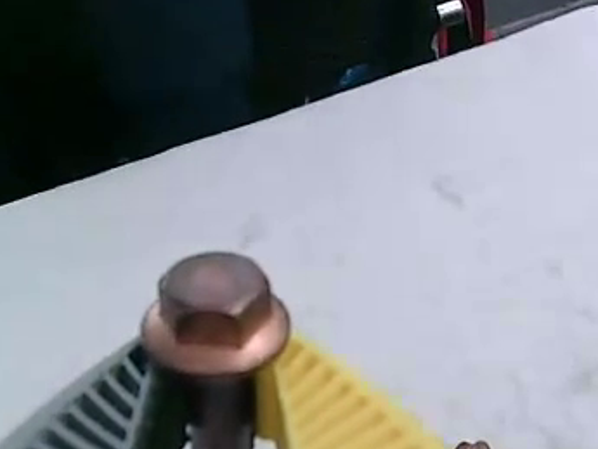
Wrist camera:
Which would the camera see as farther away: pixel (115, 390) or pixel (423, 94)?
Answer: Probably pixel (423, 94).
Which would the camera see as farther away: pixel (321, 0) or pixel (401, 345)?
Answer: Probably pixel (321, 0).
Which would the camera see as farther away: pixel (500, 82) or pixel (97, 111)?
Answer: Probably pixel (97, 111).
What's the range from the camera to pixel (196, 174)?
Answer: Roughly 513 millimetres from the viewpoint.
Could you tell me how far apart pixel (321, 0) and pixel (500, 82) really are?
Answer: 257 millimetres
